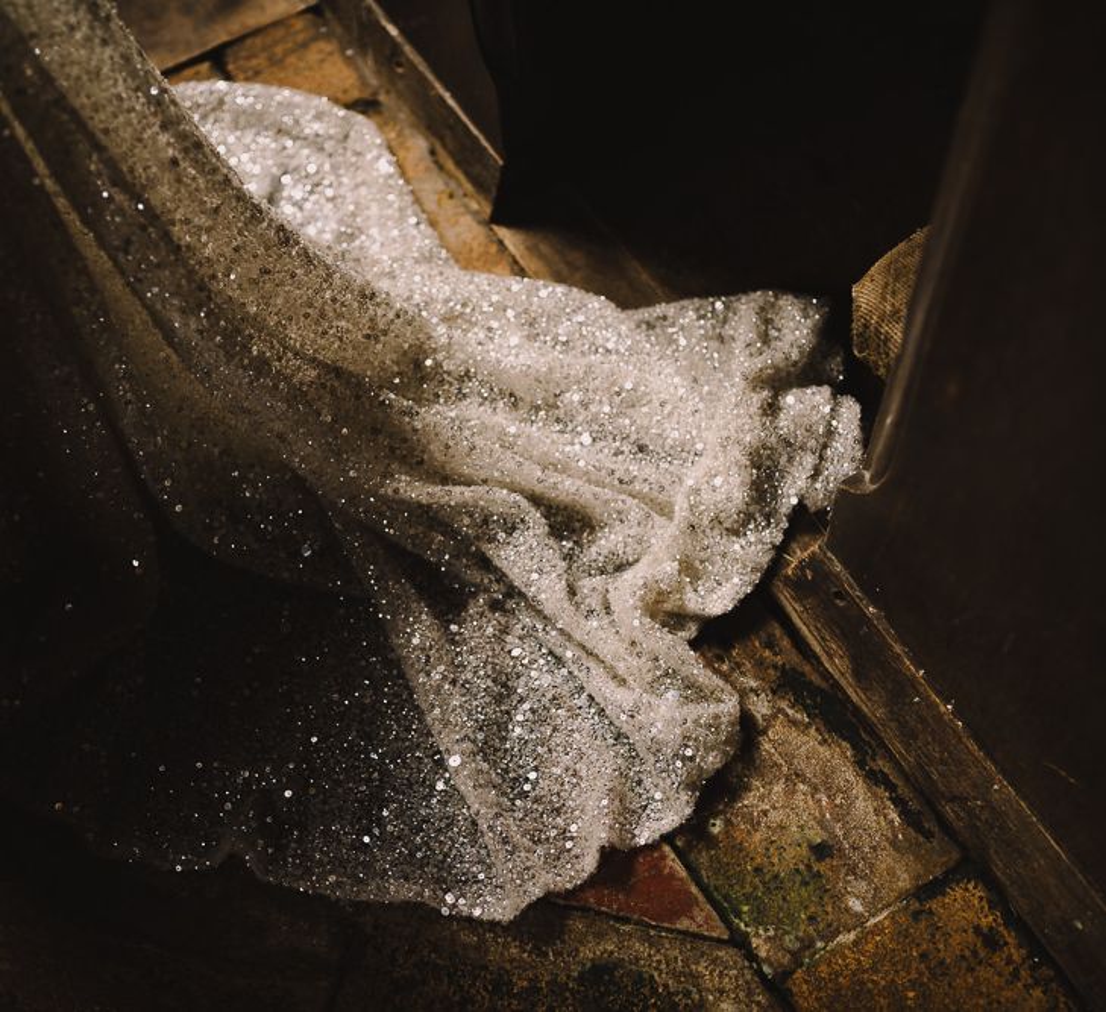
Operator: I want to know how far the spot at column 628, row 498 is from the camera. In m, please. Digits only.
Robot: 1.58
Operator: What depth does the camera see the red clay tile near column 648, row 891 at? In m, please. Digits only.
Robot: 1.46
Operator: What's the depth of the spot at column 543, row 78 in this frame? In m, please. Digits only.
Robot: 1.73
Operator: Where along the depth axis is the spot at column 363, row 870, counting from the camera? In m, please. Digits only.
Robot: 1.44
Operator: Please compute the straight-line distance between the spot at column 363, row 870 and the red clay tile near column 648, row 891. In m, please. Digits only.
Robot: 0.25
